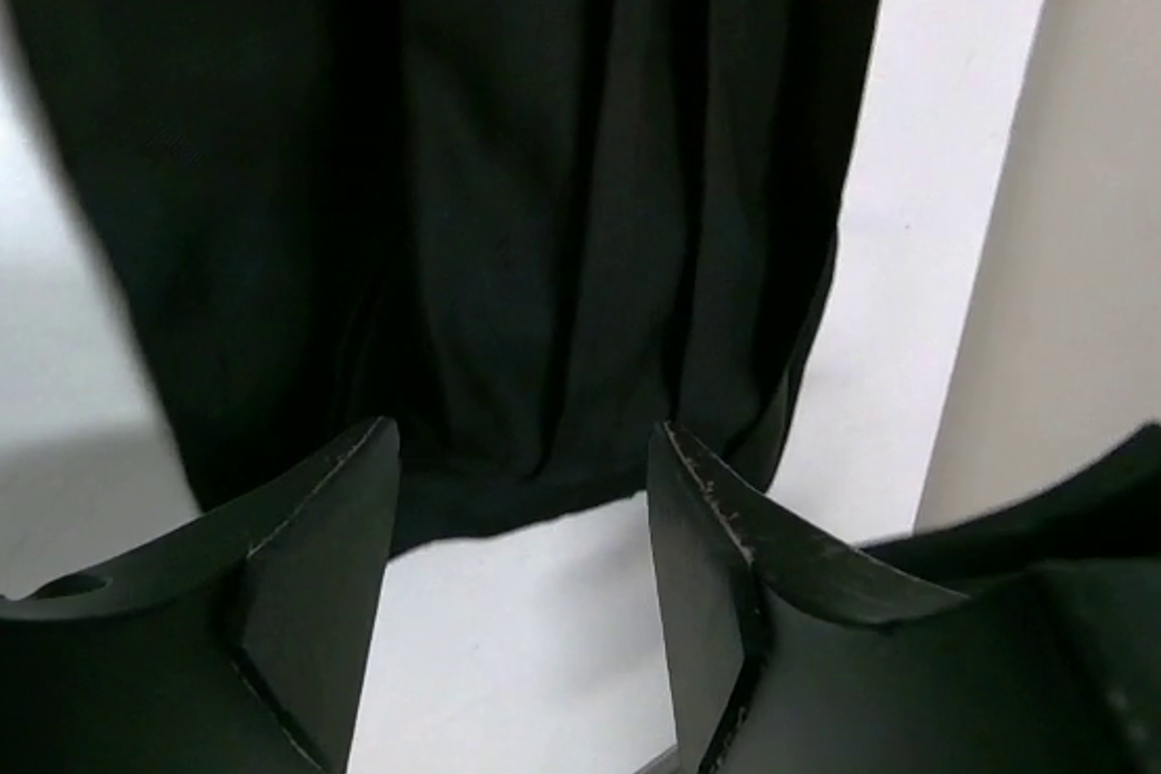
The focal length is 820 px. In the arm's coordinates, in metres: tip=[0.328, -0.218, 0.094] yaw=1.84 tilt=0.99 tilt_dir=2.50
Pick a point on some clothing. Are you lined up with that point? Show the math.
Clothing: pixel (524, 151)
Going straight down, the gripper lands at: (285, 347)
Error right in the picture ≈ 0.053 m
Error up in the picture ≈ 0.042 m
Picture right, in the arm's axes = (cos(yaw), sin(yaw)) = (cos(1.84), sin(1.84)) = (-0.266, 0.964)
Picture up, in the arm's axes = (-sin(yaw), cos(yaw)) = (-0.964, -0.266)
Move = error right × picture right + error up × picture up = 0.053 × (-0.266, 0.964) + 0.042 × (-0.964, -0.266) = (-0.055, 0.040) m
Goal = tip + move = (0.328, -0.218) + (-0.055, 0.040) = (0.273, -0.178) m
Length of the move = √((-0.055)² + 0.040²) = 0.068 m
Lined up (within 0.02 m)? 0.068 ≥ 0.02, so no
